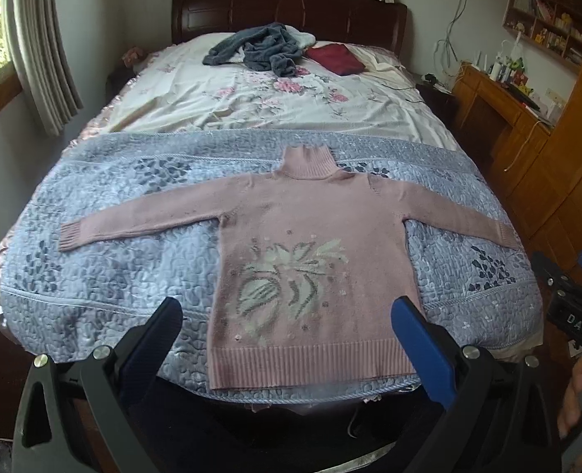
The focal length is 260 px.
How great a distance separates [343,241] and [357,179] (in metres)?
0.23

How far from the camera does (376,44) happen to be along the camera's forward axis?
4.827ft

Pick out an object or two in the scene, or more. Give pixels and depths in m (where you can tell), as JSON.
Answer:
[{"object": "blue-grey quilted cover", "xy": [99, 248], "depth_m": 0.471}, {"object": "floral sheet", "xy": [244, 103], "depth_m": 0.939}, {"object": "pink sweater", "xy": [307, 215], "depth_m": 0.616}, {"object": "bed", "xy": [103, 146], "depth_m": 0.676}, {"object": "grey garment", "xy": [256, 47], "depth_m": 1.142}, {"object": "wooden desk", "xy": [505, 107]}]

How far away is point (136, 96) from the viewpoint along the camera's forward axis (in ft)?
2.97

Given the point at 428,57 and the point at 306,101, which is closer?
the point at 306,101

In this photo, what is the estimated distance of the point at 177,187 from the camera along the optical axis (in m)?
0.63

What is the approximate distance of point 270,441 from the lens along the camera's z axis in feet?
2.14

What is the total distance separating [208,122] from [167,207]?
0.42 metres

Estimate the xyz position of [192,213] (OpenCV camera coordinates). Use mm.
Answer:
(-235, -54, 576)

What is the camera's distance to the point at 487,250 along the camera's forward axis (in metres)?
0.57

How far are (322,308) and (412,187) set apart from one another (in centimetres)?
46.1

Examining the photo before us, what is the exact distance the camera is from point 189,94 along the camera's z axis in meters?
0.94

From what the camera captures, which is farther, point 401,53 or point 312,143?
point 401,53

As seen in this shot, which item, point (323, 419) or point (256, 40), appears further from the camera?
point (256, 40)

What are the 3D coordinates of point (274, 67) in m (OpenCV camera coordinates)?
(-0.082, -0.860, 1.088)

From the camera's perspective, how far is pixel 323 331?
0.45m

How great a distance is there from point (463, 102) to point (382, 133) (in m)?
1.70

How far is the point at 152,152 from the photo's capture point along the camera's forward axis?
698 mm
